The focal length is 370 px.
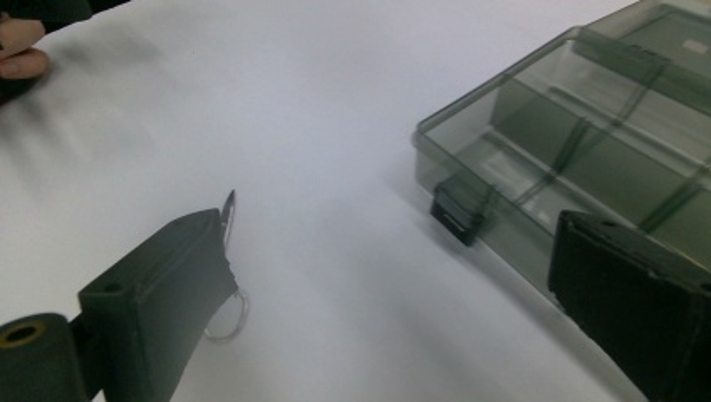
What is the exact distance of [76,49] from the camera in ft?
1.06

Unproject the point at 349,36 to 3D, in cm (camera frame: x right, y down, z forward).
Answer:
(-0.4, -13.3, 29.4)

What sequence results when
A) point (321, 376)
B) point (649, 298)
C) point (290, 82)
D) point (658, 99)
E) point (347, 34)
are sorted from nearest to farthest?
point (649, 298) → point (321, 376) → point (658, 99) → point (290, 82) → point (347, 34)

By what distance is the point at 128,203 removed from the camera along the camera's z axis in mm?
219

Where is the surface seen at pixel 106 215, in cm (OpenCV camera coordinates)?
(-14.8, 0.9, 21.6)

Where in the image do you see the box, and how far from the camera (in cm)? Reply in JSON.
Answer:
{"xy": [587, 143], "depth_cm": 17.4}

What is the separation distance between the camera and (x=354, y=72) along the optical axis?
0.875 ft

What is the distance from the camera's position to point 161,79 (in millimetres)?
285

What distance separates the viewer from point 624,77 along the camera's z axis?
0.21 meters

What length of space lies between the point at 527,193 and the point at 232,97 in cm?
20.7

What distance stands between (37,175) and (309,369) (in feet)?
0.74

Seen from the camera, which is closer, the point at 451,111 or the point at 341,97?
the point at 451,111

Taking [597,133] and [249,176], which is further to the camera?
[249,176]

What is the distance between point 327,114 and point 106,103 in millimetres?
175

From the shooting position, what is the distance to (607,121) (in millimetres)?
219

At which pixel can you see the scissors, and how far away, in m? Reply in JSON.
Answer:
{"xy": [228, 208], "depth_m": 0.208}

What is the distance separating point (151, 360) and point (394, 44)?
0.27 m

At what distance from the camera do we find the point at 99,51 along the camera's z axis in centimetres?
31.8

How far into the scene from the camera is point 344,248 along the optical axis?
188 mm
